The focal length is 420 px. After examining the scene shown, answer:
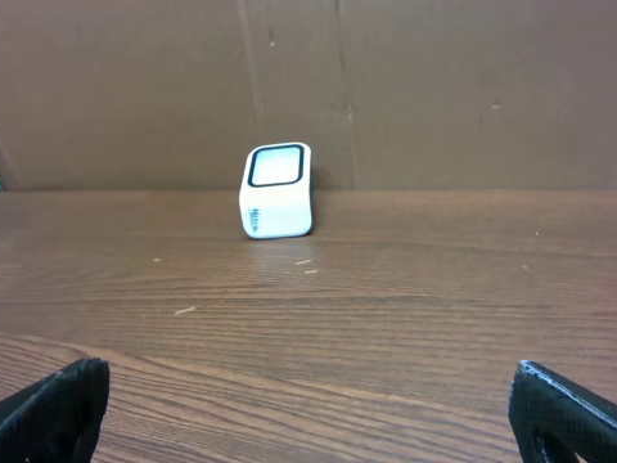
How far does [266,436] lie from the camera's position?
0.932 feet

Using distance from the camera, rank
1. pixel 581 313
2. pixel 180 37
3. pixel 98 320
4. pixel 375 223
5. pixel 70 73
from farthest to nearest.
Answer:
pixel 70 73 > pixel 180 37 > pixel 375 223 > pixel 98 320 > pixel 581 313

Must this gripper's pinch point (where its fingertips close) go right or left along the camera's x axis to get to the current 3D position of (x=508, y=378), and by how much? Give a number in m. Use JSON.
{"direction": "right", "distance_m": 0.145}

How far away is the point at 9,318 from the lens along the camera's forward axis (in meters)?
0.456

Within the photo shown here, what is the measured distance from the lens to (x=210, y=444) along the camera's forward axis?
285 millimetres

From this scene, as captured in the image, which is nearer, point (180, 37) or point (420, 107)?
point (420, 107)

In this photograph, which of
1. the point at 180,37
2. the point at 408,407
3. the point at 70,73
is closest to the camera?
the point at 408,407

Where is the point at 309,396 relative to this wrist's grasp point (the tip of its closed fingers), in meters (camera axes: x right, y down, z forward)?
(0.001, 0.088, 0.214)

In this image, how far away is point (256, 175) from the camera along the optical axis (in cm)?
54.8

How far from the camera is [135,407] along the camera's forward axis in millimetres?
322

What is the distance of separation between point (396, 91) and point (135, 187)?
1.737 feet

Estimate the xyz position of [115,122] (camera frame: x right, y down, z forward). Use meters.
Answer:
(-0.352, -0.198, 0.754)

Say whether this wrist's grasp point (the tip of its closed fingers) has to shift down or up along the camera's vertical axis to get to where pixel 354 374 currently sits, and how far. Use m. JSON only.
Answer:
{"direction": "down", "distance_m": 0.076}

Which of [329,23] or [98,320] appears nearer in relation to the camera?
[98,320]

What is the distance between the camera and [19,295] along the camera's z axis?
496 millimetres

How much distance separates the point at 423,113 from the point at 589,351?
36.4 cm

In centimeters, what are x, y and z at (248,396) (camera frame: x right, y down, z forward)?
(-4.5, 12.6, 31.6)

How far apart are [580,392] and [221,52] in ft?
2.121

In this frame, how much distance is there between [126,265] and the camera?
52.6cm

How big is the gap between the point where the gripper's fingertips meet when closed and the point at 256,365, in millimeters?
264

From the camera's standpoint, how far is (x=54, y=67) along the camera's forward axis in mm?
745

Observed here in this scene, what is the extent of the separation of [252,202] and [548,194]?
0.387 metres

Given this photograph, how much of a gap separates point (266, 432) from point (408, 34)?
1.592 feet

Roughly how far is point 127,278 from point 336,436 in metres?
0.333

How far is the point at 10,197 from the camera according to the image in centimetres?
85.4

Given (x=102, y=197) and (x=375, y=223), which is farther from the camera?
(x=102, y=197)

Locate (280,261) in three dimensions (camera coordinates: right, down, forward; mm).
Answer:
(-32, 35, 486)
